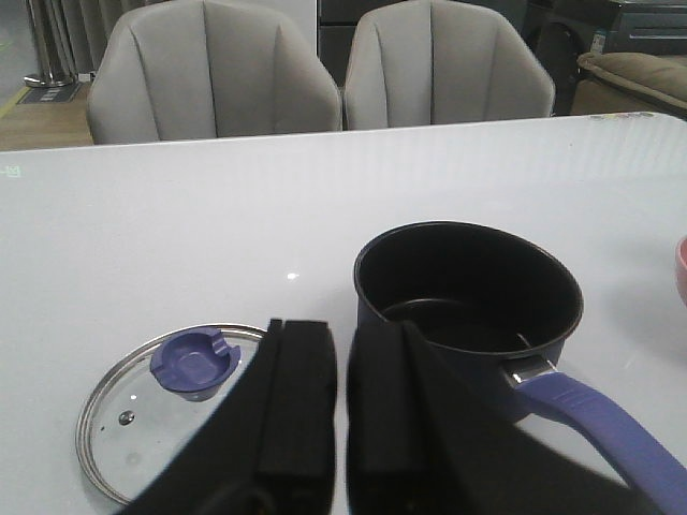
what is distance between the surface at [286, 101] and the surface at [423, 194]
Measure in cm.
50.0
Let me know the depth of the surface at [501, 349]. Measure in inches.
18.0
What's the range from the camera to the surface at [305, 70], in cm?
108.2
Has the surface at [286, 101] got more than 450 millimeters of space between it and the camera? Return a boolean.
True
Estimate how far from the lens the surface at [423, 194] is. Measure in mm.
728
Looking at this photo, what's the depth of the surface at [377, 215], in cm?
67.4
